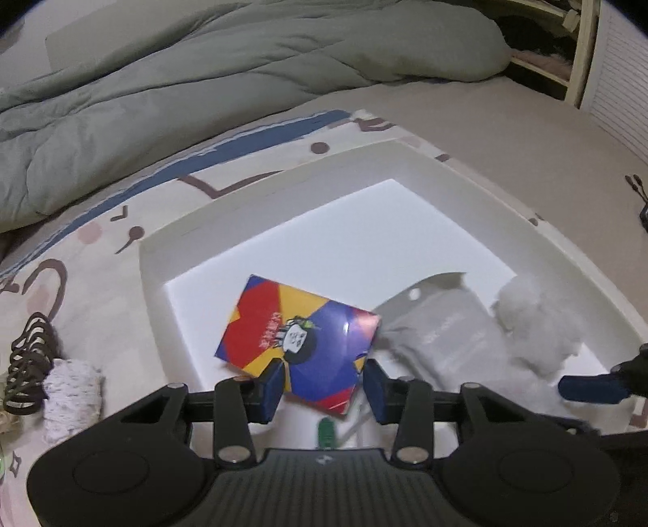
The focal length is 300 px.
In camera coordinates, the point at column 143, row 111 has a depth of 36.8 cm.
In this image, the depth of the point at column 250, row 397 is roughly 10.4 cm.
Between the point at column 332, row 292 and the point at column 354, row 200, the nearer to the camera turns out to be the point at column 332, row 292.
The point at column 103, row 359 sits 19.2 cm from the camera.
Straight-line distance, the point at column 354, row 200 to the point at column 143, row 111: 40.1 cm.
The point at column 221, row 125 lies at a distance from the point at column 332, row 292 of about 40.2 cm.
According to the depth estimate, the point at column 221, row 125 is 43.8 cm from the camera.
